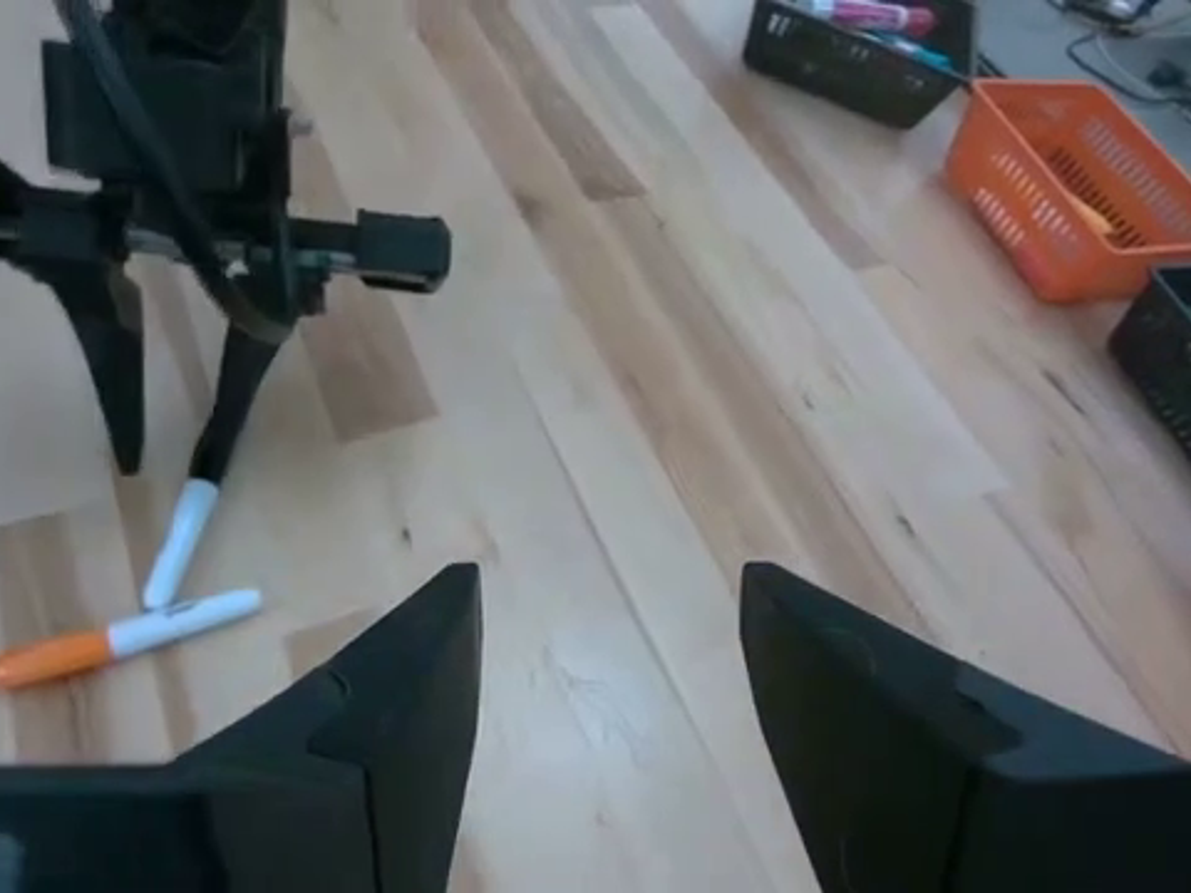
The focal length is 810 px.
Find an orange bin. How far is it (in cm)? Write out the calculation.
Location: (1130, 197)
Edges: (972, 86), (1148, 271)
Span in the image = √((1148 − 972)² + (271 − 86)²) = 255 px
Actual span ≈ 15.4 cm
Distance = focal length × actual span ÷ span in the image = 810 × 15.4 ÷ 255 = 48.9 cm
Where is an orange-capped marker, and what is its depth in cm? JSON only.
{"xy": [75, 653], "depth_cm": 26.6}
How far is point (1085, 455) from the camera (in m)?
0.428
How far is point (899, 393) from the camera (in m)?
0.424
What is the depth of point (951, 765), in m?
0.061
